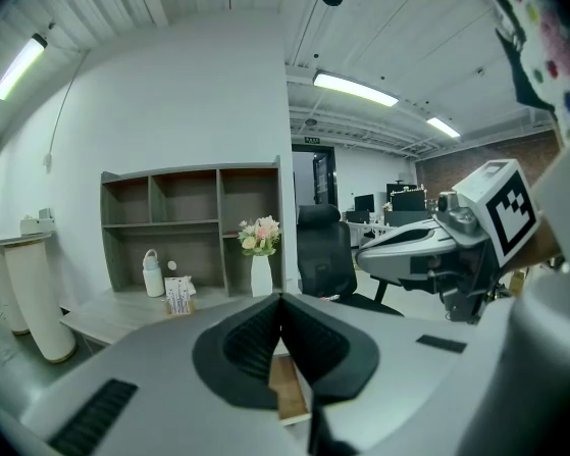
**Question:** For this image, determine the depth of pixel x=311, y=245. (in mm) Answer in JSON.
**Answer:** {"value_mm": 1066}

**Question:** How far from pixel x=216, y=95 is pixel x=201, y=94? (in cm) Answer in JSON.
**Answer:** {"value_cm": 8.9}

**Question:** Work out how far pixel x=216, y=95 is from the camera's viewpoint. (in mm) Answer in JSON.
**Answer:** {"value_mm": 598}

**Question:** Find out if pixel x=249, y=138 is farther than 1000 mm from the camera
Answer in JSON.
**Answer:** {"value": false}

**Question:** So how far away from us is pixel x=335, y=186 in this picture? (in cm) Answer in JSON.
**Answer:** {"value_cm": 338.1}

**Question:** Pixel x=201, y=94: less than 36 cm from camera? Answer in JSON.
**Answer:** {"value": false}

